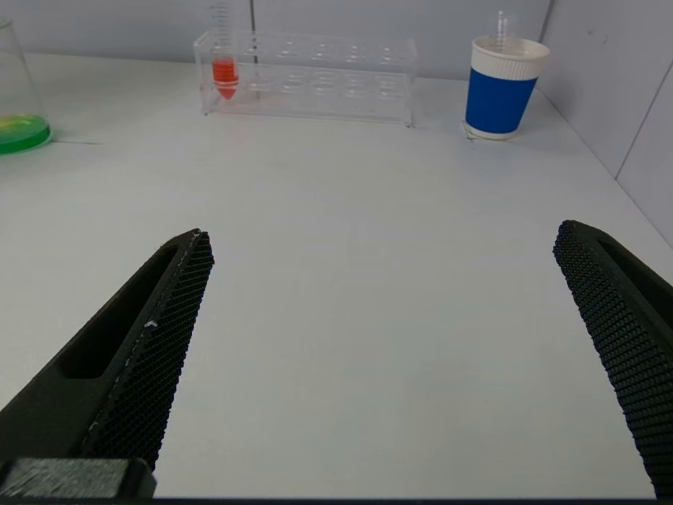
Give me the range from the camera to point column 429, row 97.
A) 59.3 cm
B) 17.5 cm
C) 26.3 cm
D) 39.5 cm
=> A
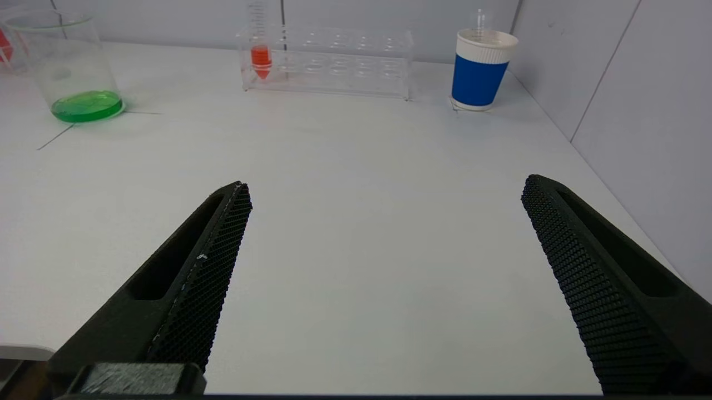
Give me the range from the camera to point column 490, row 317.
A) 54.6 cm
B) 24.7 cm
C) 36.7 cm
=> B
